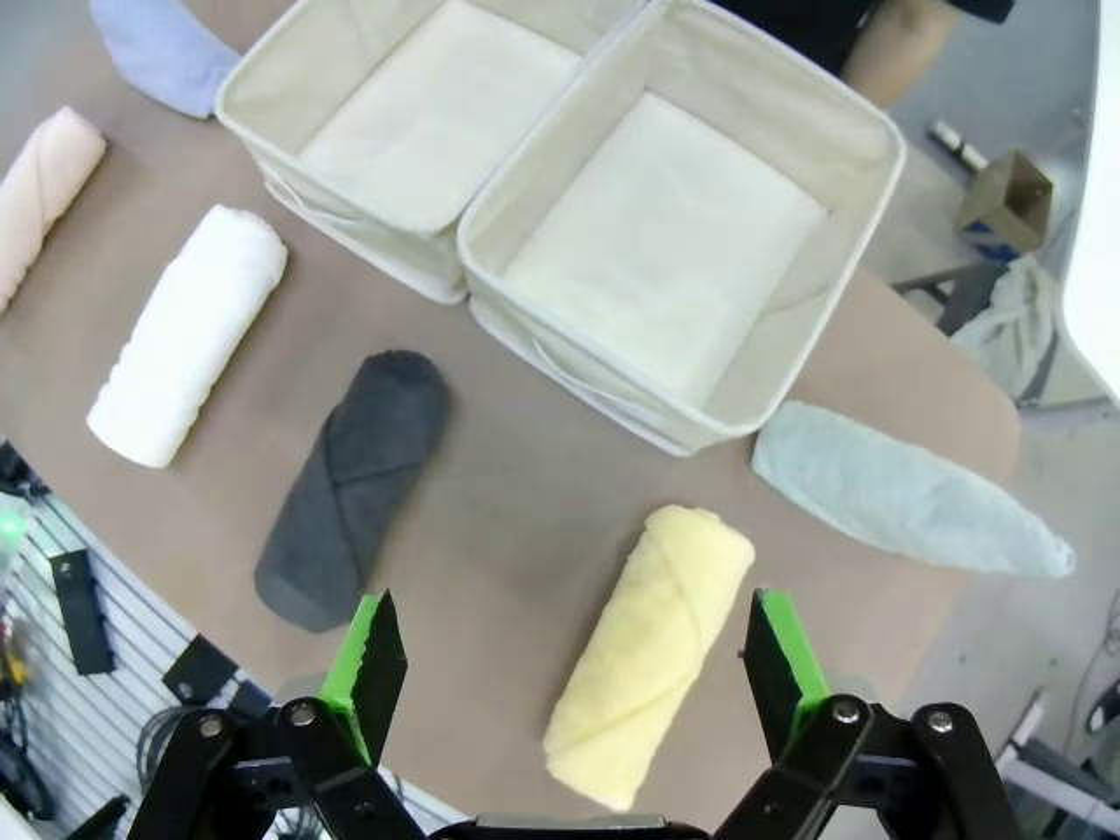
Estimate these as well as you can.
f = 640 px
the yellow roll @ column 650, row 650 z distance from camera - 41.7 centimetres.
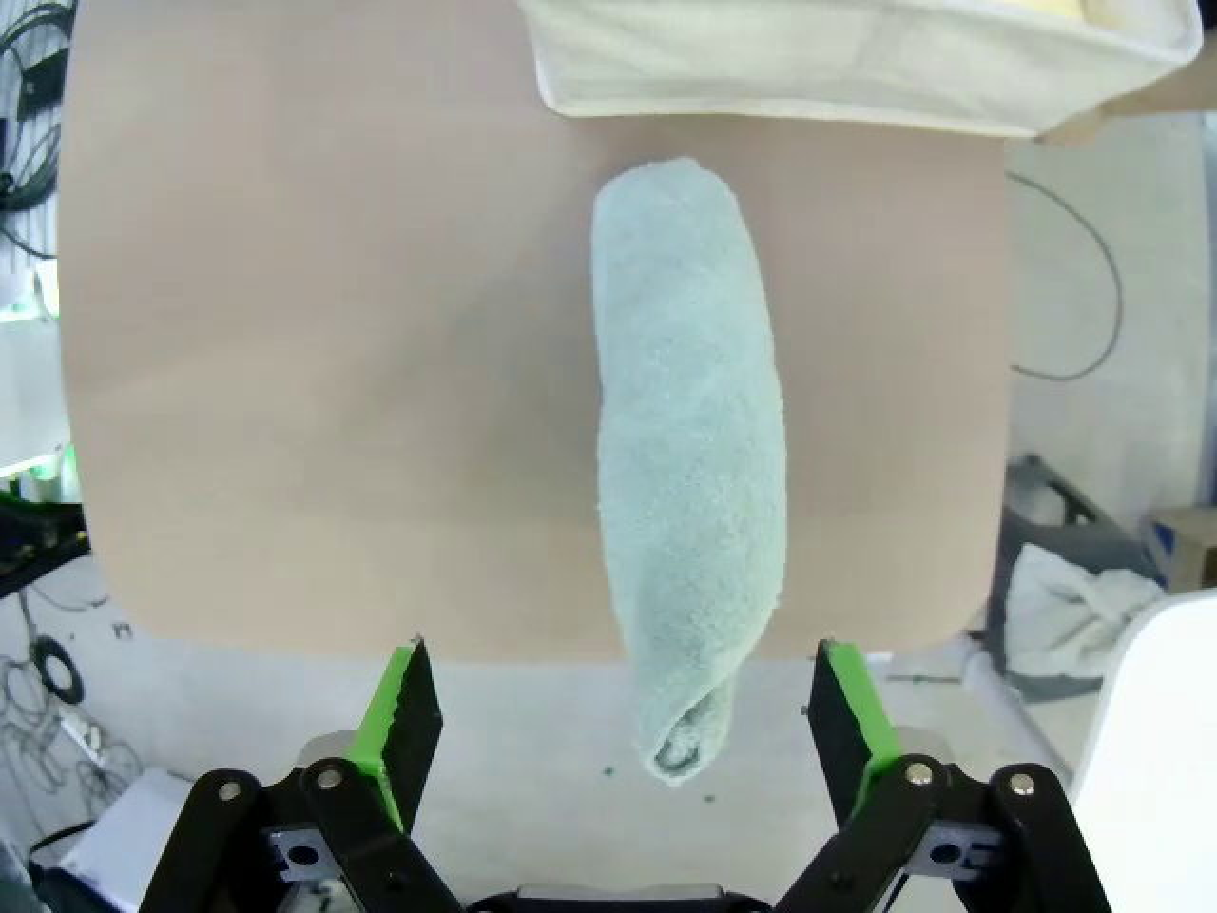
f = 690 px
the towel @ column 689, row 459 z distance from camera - 21.5 centimetres.
